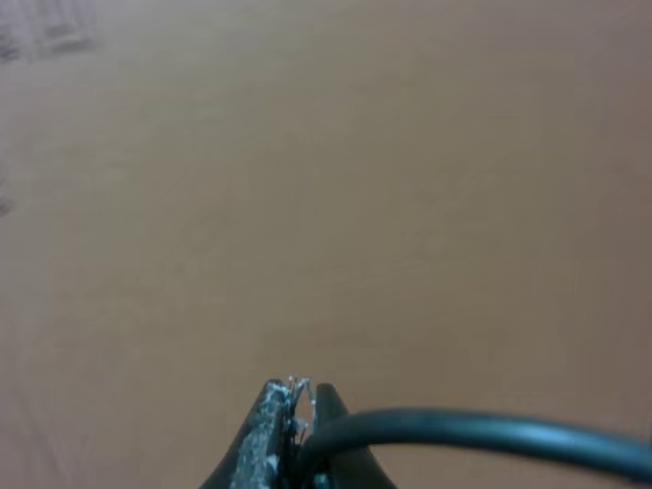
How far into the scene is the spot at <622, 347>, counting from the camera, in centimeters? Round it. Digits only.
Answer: 49
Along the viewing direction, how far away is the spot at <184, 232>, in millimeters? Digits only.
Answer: 343
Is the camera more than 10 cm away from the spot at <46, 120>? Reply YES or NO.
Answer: YES
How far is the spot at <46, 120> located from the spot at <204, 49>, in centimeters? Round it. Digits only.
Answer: 12
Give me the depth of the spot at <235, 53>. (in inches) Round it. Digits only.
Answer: 12
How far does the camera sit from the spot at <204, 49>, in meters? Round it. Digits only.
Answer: 0.29
